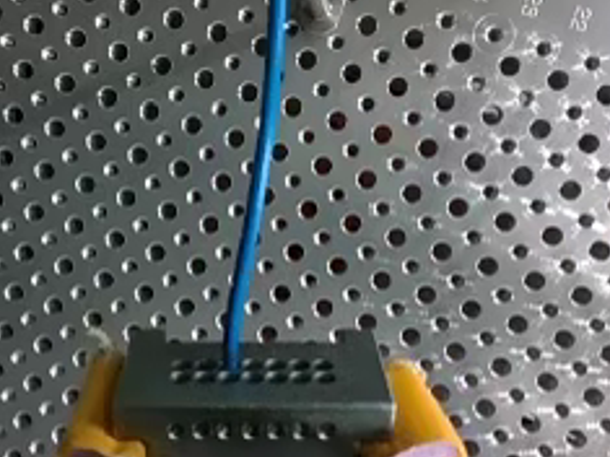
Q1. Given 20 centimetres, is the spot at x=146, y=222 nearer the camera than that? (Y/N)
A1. N.

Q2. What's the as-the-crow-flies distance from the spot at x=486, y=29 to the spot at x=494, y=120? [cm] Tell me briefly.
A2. Just about 3.7 centimetres.

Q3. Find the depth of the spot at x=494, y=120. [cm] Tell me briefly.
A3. 33.8 centimetres from the camera.

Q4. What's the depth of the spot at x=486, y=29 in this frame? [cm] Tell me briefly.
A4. 33.1 centimetres.

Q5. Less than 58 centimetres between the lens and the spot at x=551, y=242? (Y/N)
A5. Y.

